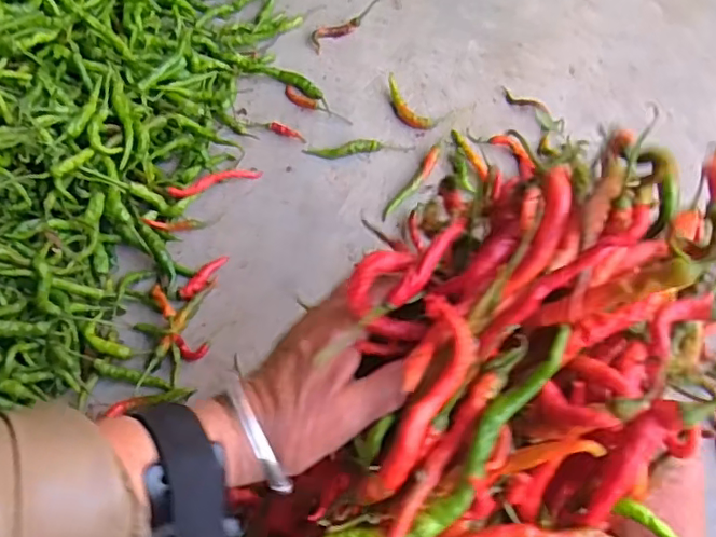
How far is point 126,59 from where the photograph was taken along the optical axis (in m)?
0.673

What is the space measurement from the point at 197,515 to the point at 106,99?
48.0 centimetres

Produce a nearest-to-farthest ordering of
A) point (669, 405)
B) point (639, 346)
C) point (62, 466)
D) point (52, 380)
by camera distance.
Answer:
point (62, 466)
point (669, 405)
point (639, 346)
point (52, 380)

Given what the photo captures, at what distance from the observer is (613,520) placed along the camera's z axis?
1.007ft

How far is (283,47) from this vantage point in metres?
0.757

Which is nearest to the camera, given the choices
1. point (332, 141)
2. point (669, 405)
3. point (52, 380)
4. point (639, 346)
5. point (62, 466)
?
point (62, 466)

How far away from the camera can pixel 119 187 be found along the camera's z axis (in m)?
0.620

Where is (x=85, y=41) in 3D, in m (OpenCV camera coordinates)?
(-0.282, -0.236, 0.682)

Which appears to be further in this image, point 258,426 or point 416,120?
point 416,120

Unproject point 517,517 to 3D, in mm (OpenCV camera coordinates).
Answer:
(73, 114, 293)

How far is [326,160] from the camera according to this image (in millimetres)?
688

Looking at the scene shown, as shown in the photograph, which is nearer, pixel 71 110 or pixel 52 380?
pixel 52 380

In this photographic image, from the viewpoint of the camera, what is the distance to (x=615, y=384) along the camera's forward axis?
28.0cm

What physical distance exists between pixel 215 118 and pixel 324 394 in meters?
0.482

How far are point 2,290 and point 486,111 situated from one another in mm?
516

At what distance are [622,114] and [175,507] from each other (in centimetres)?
65.3

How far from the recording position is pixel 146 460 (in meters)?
0.266

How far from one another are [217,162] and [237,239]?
89mm

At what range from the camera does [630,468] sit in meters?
0.268

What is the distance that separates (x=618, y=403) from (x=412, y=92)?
539mm

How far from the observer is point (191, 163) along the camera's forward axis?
0.669 meters

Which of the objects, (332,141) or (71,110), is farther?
(332,141)

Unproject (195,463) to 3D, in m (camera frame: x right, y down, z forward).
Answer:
(-0.068, 0.082, 0.275)
